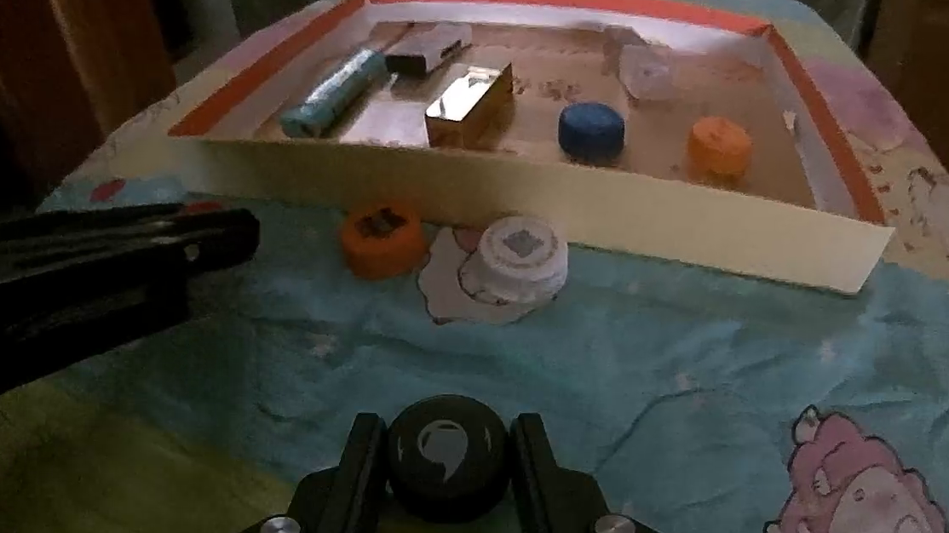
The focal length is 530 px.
the orange cap at pixel (383, 237), width
Answer in mm. A rough figure will do.
Answer:
That'd be about 28 mm.
Between the blue cap at pixel (591, 126) and the orange cap at pixel (383, 237), how far is it, in mm? A rough figure will do.
Answer:
About 103 mm, straight-line.
From this vantage point, how far off is the blue cap at pixel (591, 126), in mm? A rough figure will do.
Answer:
211 mm.
Can you see whether the orange cap at pixel (383, 237) or the black round lid at pixel (445, 449) is farther from the camera?
Answer:
The orange cap lies farther out.
